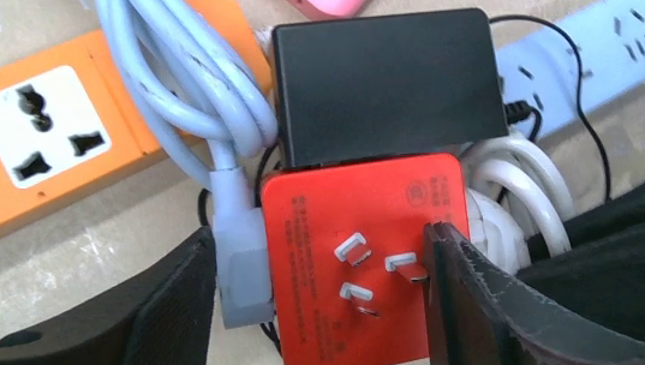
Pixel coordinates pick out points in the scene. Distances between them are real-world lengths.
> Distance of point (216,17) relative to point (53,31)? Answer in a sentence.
The Euclidean distance from point (53,31) to point (216,17) measures 7.0 cm.
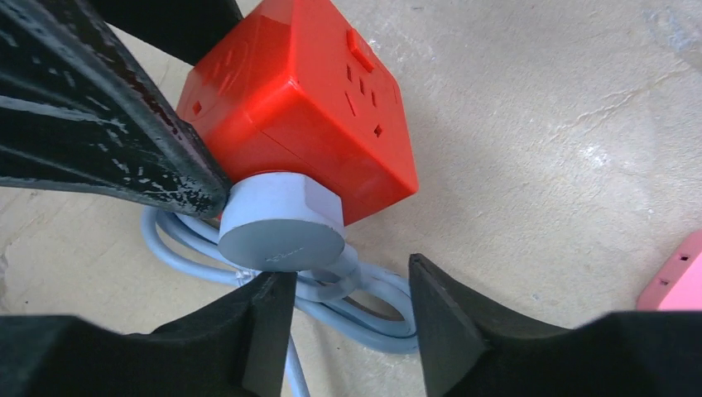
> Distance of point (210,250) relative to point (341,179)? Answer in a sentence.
The Euclidean distance from point (341,179) to point (210,250) measures 11.5 cm.
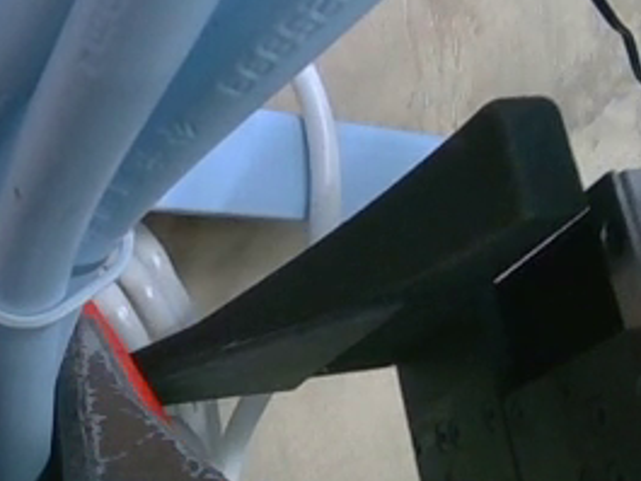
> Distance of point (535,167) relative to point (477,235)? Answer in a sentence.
The Euclidean distance from point (477,235) to point (535,167) measures 1.4 cm.
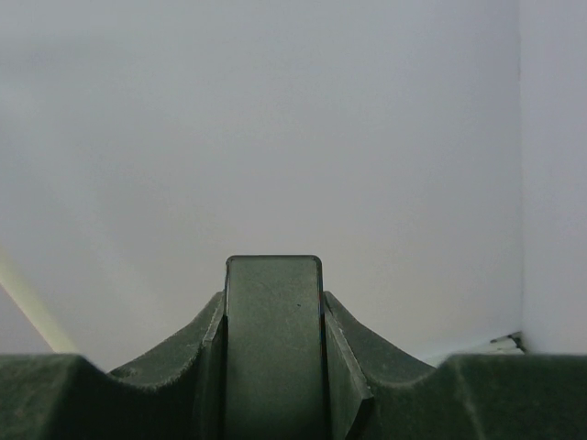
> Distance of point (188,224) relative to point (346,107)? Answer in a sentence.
The Euclidean distance from point (346,107) to point (188,224) measures 31.4 cm.
